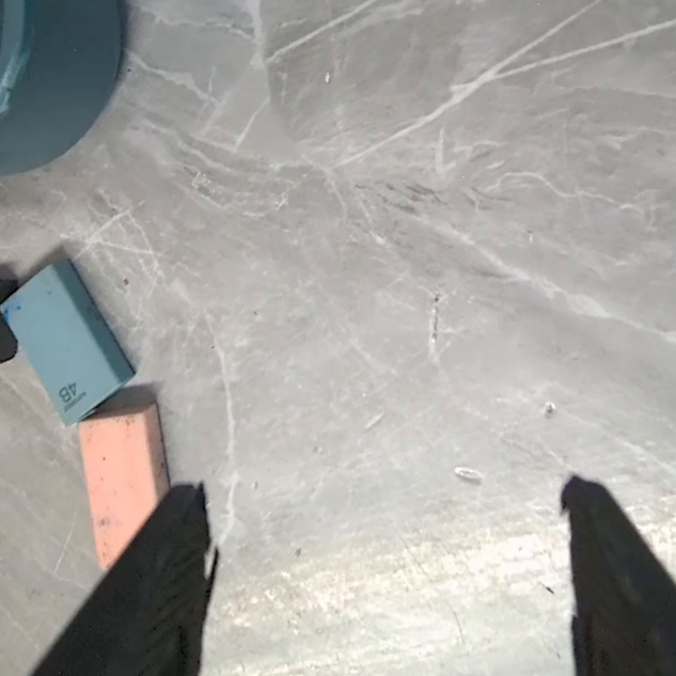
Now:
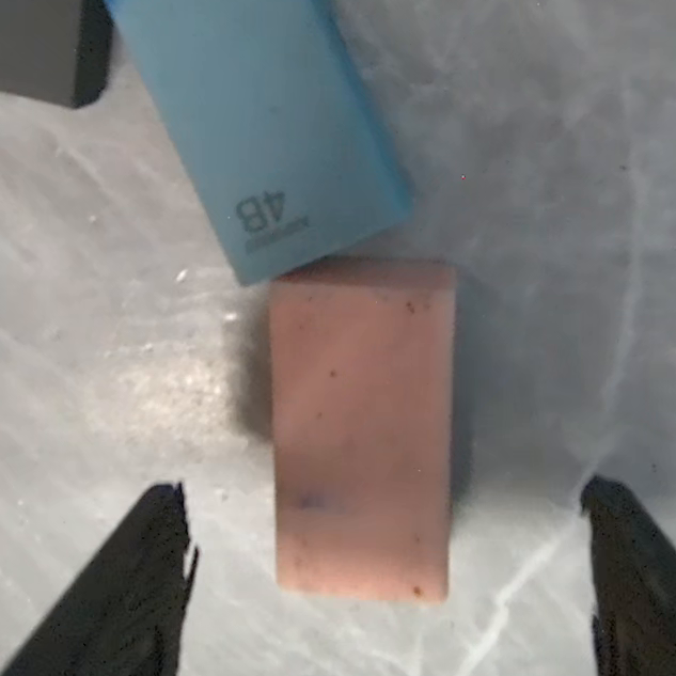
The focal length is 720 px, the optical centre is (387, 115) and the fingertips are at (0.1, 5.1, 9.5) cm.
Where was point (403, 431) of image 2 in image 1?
[134, 479]
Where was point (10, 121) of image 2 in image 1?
out of view
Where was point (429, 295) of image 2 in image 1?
[134, 415]
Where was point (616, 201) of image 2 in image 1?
[213, 362]
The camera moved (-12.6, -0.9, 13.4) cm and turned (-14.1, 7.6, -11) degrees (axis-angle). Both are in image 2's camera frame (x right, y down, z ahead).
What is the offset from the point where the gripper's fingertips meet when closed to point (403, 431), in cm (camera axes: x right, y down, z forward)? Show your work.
Match in image 1: (134, 479)
Lens distortion: small
Corrected for the turn = (134, 479) rotated by (14.1, -7.6, 11) degrees = (-2, 232)
Shift in x = -2 - 403 = -405 px
Pixels from centre = -2 - 387 = -389 px
Depth = (focal length * move right - pixels from centre * move ahead) / shift = (720 * (-12.6) - (-389) * 13.4) / (-405) = (-9072 - (-5212.6)) / (-405) = -3859.4 / (-405) = 9.5 cm
Right of the camera: about 0.2 cm
Down from the camera: about 3.9 cm
Offset = (right, down, depth) - fingertips = (0.2, 3.9, 9.5) - (0.1, 5.1, 9.5) = (0.1, -1.2, 0.0) cm
Between the fingers? maybe
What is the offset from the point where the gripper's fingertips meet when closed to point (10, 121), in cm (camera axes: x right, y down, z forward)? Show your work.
Match in image 1: out of view, so can't triangulate
Depth by eye: about 10.5 cm
Right of the camera = (x - centre x) * depth / focal length = (10 - 387) * 10.5 / 720 = -5.5 cm
Down from the camera = (y - centre y) * depth / focal length = (121 - 115) * 10.5 / 720 = 0.1 cm
Offset = (right, down, depth) - fingertips = (-5.5, 0.1, 10.5) - (0.1, 5.1, 9.5) = (-5.6, -5.0, 1.0) cm
Between the fingers? no
